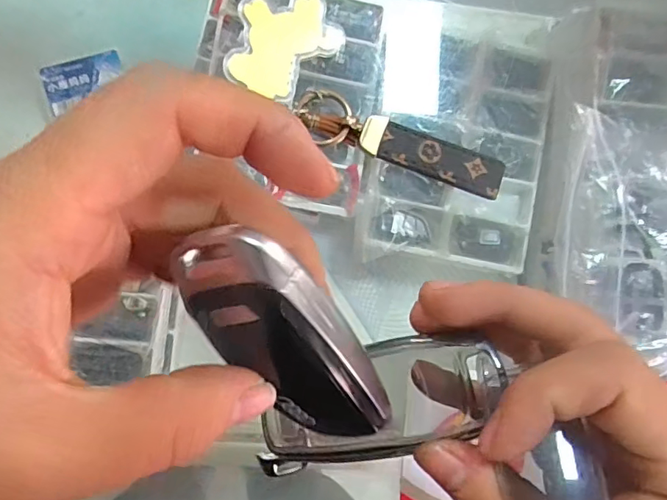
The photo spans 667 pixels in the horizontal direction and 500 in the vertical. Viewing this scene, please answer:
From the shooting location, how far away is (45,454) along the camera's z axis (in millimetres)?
91

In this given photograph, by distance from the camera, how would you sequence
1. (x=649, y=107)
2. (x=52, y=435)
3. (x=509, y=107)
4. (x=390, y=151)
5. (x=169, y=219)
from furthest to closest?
(x=509, y=107) > (x=649, y=107) > (x=390, y=151) > (x=169, y=219) > (x=52, y=435)

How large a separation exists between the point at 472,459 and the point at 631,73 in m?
0.47

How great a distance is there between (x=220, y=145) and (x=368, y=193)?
0.43m

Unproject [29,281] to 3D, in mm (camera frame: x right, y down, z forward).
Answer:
(-50, 5, 87)

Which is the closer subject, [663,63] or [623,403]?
[623,403]

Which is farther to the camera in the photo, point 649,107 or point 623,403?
point 649,107

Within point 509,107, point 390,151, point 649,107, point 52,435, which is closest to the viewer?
point 52,435

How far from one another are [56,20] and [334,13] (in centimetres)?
30.4

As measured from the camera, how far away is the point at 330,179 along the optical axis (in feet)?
0.37

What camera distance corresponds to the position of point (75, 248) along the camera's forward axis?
9.2cm

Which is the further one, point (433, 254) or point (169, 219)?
point (433, 254)

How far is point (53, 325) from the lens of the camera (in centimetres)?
9.3

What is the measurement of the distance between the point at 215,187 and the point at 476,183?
0.673ft

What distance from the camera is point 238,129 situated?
0.10 meters

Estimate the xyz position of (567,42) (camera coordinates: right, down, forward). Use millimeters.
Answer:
(243, -216, 548)

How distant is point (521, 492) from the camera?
148 millimetres

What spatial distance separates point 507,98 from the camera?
556mm

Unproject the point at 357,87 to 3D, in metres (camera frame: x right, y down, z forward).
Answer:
(0.025, -0.174, 0.566)

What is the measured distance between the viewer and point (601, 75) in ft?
1.60

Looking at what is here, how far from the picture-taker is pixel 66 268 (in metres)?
0.09

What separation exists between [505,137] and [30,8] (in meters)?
0.52
